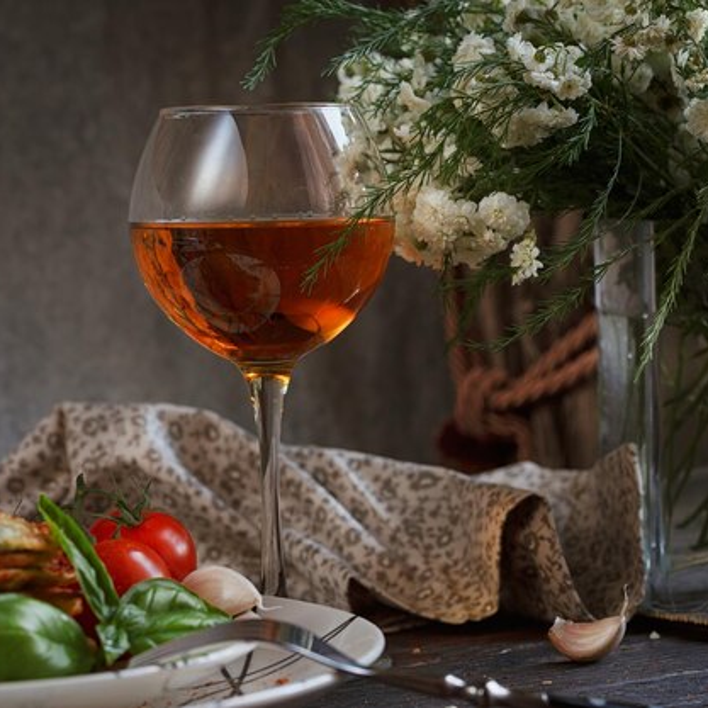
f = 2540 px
how far between the wine glass @ 258,247 and the wine glass stem @ 270,474
(in cm)
Answer:
~9.2 cm.
I'm wondering how far the patterned cloth napkin @ 359,516 is from the point at 676,157. (in cm)
Answer:
~26.5 cm.
which is nearer, the patterned cloth napkin or the wine glass stem
Answer:
The wine glass stem.
Estimate depth: the wine glass @ 258,247. (in cm)
Answer:
~100.1 cm.
From the camera's viewpoint, is the point at 224,221 closer in than the point at 357,477? Yes or no?
Answer:
Yes.
Could you estimate how far the point at 690,381 is from the camera? (in cm)
Answer:
~109.5 cm.
